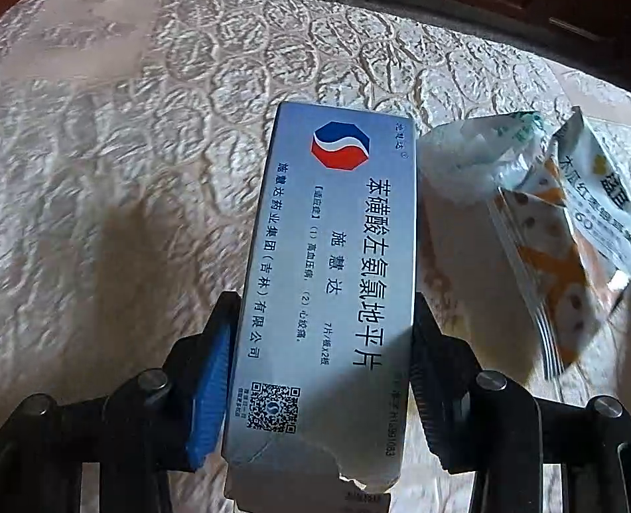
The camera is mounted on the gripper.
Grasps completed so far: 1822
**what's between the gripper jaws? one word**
Box

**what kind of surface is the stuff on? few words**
Shiny, pale embossed cloth

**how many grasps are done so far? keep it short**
1822 grasps

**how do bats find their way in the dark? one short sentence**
Many bats use echolocation, making calls and listening for the echoes.

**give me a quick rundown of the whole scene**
A silvery-blue medicine box with Chinese text, a red and blue logo and a QR code sits between two black gripper jaws. To its right are crumpled white and orange wrappers. Everything is over a shiny, pale embossed cloth.

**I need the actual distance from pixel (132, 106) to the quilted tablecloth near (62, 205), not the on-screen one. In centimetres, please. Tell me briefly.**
Close to 6.3 cm.

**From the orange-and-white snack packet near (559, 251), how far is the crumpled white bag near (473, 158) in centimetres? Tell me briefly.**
Around 5.4 cm, point to point.

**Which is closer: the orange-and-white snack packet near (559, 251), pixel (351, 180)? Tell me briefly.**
Pixel (351, 180), by the look of it.

